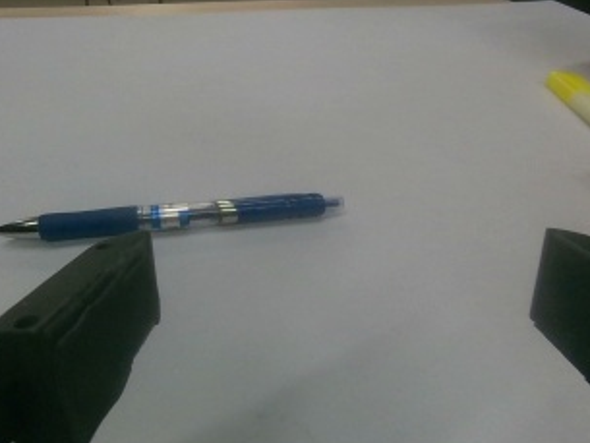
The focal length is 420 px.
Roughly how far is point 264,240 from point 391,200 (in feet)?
0.252

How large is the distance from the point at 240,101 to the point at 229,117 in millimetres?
23

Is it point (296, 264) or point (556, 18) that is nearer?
point (296, 264)

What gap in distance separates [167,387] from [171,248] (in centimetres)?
6.4

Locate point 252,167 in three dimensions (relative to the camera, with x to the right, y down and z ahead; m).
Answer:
(-0.024, -0.030, 0.235)

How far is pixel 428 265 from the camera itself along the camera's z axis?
0.641 feet

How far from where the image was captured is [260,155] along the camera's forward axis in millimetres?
245

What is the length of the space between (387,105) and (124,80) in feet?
0.612

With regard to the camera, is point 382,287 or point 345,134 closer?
point 382,287

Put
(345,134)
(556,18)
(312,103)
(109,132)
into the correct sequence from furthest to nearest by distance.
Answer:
(556,18), (312,103), (345,134), (109,132)

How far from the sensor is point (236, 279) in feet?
0.584

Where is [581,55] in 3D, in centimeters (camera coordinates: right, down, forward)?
(31.0, -18.0, 44.3)

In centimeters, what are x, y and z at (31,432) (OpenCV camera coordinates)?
(-3.7, 3.0, 6.0)

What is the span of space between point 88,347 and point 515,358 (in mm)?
158

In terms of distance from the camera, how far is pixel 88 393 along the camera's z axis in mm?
65

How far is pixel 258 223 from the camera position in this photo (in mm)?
204

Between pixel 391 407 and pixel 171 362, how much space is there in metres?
0.079

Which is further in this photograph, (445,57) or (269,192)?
(445,57)

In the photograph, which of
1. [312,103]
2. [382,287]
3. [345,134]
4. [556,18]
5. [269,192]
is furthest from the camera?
[556,18]

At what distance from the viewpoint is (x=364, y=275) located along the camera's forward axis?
0.187 meters

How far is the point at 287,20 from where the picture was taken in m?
0.411

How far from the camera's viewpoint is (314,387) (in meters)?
0.147

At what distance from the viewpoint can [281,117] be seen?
0.913 ft
